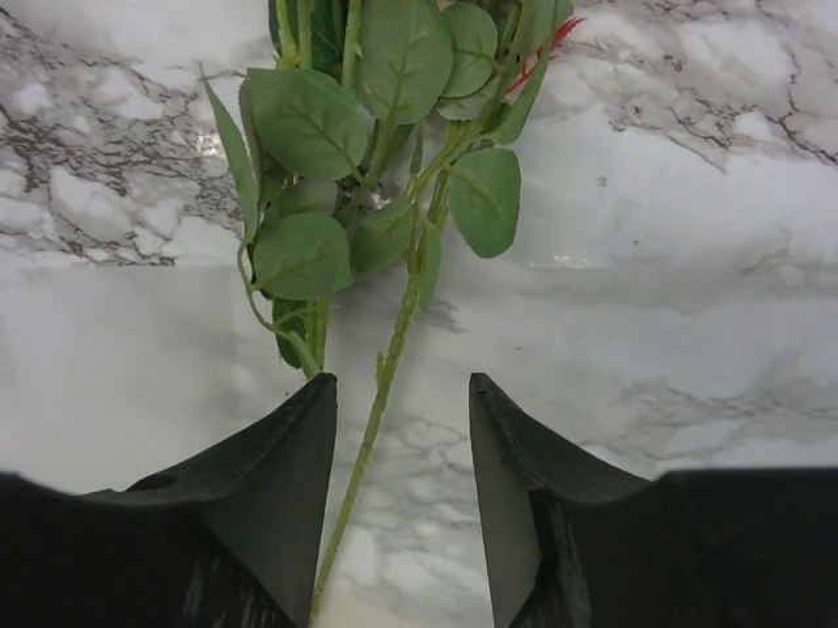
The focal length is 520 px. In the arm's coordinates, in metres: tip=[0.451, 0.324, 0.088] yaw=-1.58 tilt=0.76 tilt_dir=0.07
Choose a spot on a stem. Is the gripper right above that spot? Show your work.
Stem: at (414, 281)
Where the gripper would land: (420, 345)
Gap right in the image ≈ 0.000 m
Gap up in the image ≈ 0.027 m
Image right, in the arm's axes = (cos(yaw), sin(yaw)) = (cos(-1.58), sin(-1.58)) = (-0.009, -1.000)
Image up, in the arm's axes = (-sin(yaw), cos(yaw)) = (1.000, -0.009)
Move = gap right · image right + gap up · image up = 0.000 · (-0.009, -1.000) + 0.027 · (1.000, -0.009) = (0.027, 0.000) m
Target = tip + move = (0.451, 0.324) + (0.027, 0.000) = (0.478, 0.324) m
Distance to move = √(0.027² + 0.000²) = 0.027 m
Lined up (within 0.02 m)? 0.027 ≥ 0.02, so no
